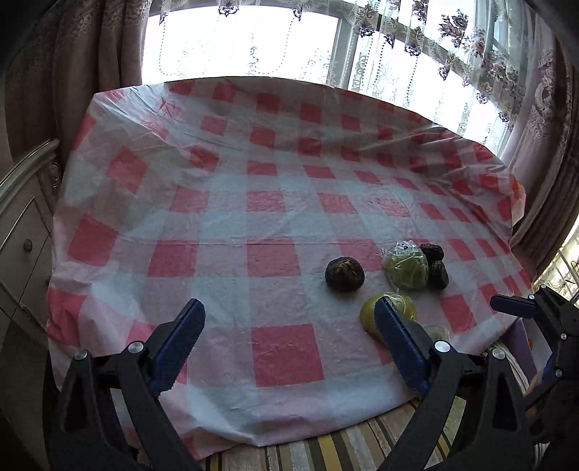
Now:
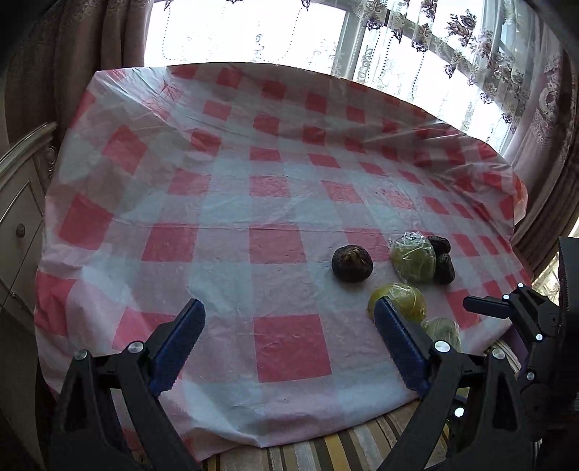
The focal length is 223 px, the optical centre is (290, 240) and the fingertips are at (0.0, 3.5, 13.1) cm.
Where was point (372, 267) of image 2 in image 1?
[364, 277]
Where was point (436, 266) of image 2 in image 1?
[429, 273]
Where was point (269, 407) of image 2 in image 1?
[265, 409]
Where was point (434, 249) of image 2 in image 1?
[427, 257]
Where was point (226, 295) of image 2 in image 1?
[225, 308]
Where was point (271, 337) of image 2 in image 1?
[267, 346]
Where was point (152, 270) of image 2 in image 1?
[157, 285]
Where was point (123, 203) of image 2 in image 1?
[127, 222]
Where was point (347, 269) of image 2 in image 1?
[339, 281]
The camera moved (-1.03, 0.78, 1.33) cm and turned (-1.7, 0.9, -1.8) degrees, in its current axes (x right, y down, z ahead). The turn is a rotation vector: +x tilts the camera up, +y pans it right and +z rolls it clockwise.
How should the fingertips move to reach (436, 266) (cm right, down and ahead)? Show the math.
Match in image 1: (429, 273)
Lens distortion: too large to triangulate
Depth by eye ≈ 22.9 cm
Right of the camera ≈ 17.8 cm
Down from the camera ≈ 3.1 cm
From the fingertips = (right, down, depth) - fingertips = (17.8, 3.1, 22.9) - (0.0, 3.5, 13.1) = (17.8, -0.4, 9.8) cm
Is that point where the fingertips would close? no
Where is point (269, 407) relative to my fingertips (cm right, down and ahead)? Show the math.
Match in image 1: (265, 409)
Lens distortion: too large to triangulate
Depth by eye ≈ 12.2 cm
Right of the camera ≈ -1.5 cm
Down from the camera ≈ 11.5 cm
From the fingertips = (right, down, depth) - fingertips = (-1.5, 11.5, 12.2) - (0.0, 3.5, 13.1) = (-1.5, 8.0, -0.9) cm
Is that point where the fingertips would close? no
